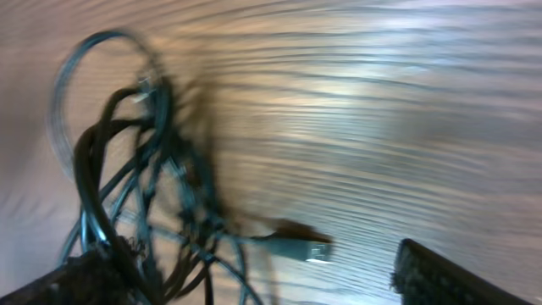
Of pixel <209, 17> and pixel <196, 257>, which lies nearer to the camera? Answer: The nearer one is pixel <209, 17>.
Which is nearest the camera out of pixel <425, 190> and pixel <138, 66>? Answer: Pixel <425, 190>, by the look of it.
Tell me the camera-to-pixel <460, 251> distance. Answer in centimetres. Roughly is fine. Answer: Looks like 14 cm.
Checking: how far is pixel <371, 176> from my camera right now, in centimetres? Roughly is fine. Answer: It's 15 cm away.
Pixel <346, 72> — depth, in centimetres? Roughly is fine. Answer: It's about 15 cm away.
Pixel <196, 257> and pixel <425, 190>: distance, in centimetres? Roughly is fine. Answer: It's about 17 cm.
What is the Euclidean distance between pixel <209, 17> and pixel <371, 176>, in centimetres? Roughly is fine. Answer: ~14 cm
